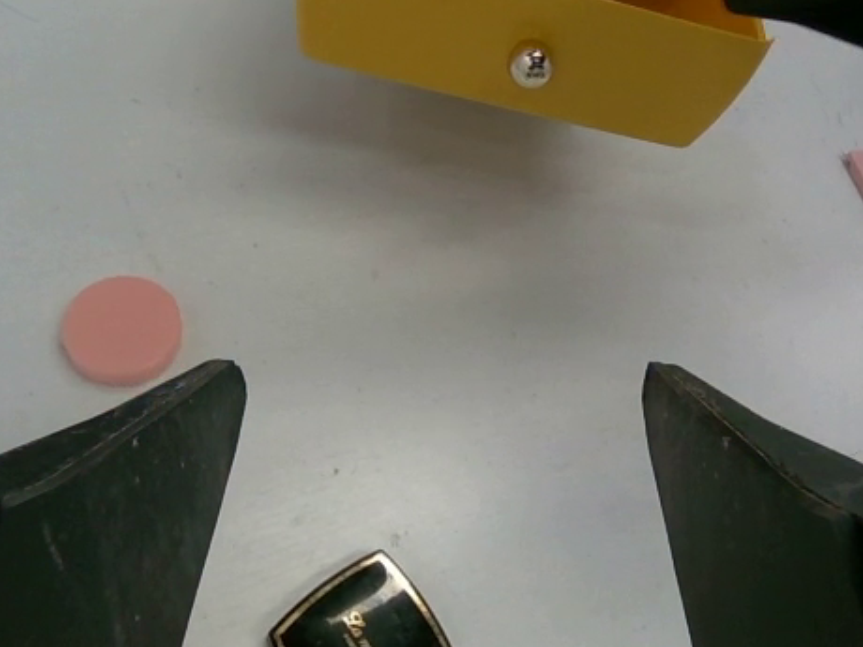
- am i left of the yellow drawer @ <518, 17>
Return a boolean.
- True
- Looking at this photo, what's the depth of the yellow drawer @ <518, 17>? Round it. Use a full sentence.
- The yellow drawer @ <518, 17> has a depth from the camera of 34 cm.
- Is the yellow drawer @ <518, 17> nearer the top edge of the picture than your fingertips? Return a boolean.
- True.
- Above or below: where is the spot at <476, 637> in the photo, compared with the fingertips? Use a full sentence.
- The spot at <476, 637> appears below the fingertips in the photo.
